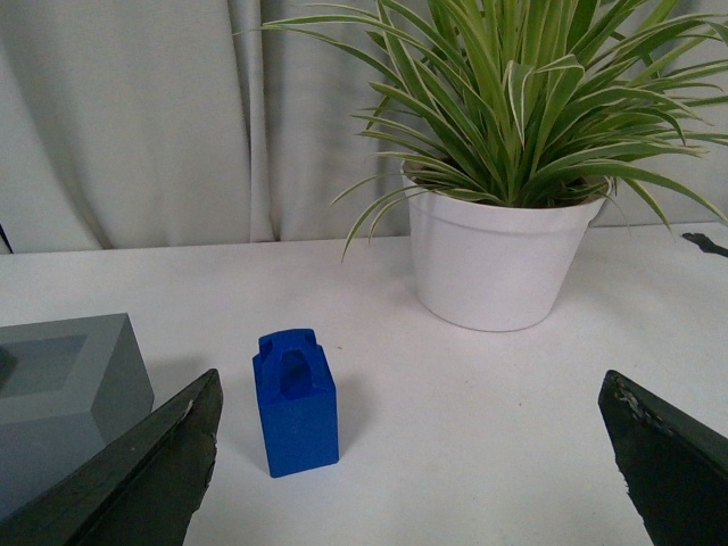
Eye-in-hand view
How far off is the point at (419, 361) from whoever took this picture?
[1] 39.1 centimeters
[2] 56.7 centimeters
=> 1
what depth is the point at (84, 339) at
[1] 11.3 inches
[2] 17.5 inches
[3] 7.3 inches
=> 1
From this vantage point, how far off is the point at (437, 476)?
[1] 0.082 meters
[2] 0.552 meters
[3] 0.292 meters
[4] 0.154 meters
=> 3
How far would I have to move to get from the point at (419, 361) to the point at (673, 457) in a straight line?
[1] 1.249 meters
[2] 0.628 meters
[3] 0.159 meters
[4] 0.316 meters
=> 4
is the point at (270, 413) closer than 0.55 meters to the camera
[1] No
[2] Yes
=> 2
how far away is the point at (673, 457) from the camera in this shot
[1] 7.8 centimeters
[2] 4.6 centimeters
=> 1
